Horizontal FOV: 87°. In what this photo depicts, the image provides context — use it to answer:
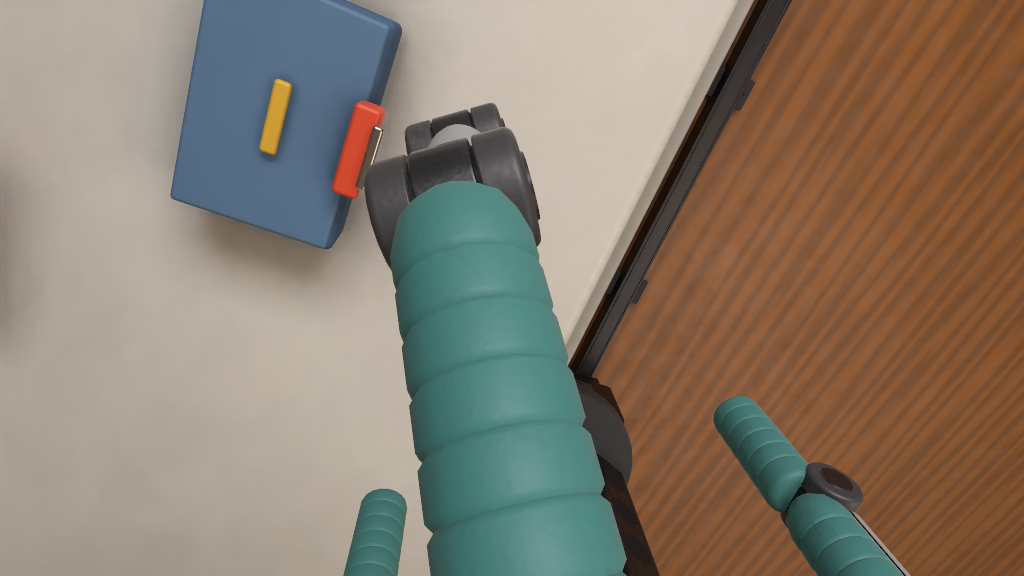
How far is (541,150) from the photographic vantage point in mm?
388

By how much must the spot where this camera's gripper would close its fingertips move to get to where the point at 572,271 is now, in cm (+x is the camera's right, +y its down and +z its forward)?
(4.1, -4.0, 25.4)

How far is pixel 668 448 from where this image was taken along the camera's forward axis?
1469 mm

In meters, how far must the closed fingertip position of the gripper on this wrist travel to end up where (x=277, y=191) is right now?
0.242

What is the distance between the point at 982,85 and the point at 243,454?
4.918 feet

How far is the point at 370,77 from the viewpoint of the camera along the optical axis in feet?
1.042

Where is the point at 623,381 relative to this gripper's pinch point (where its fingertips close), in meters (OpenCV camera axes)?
(0.274, 0.208, 1.196)

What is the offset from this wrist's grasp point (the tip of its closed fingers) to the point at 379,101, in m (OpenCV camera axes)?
(-0.092, -0.147, 0.176)

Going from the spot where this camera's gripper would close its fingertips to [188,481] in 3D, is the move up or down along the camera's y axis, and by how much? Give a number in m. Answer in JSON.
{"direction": "down", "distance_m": 0.143}

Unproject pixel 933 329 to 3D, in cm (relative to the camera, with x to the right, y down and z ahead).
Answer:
(106.8, 10.5, 138.1)

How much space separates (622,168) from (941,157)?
46.93 inches

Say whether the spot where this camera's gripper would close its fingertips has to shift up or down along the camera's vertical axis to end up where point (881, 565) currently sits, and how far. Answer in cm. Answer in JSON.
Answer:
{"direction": "down", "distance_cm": 3.5}

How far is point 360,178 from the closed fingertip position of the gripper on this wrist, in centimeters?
20.0

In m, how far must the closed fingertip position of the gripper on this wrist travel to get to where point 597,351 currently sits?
1.131

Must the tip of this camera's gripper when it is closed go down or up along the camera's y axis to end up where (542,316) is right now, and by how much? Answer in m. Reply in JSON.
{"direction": "up", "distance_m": 0.024}

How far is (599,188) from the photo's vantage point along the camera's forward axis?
0.403m

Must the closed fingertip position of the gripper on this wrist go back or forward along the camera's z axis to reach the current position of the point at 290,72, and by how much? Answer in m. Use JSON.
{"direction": "forward", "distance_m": 0.139}

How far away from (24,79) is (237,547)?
0.417m

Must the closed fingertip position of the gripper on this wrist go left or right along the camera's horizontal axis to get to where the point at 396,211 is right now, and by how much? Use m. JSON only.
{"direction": "left", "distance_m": 0.019}

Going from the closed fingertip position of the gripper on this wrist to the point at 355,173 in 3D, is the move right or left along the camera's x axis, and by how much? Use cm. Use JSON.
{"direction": "left", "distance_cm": 10.0}
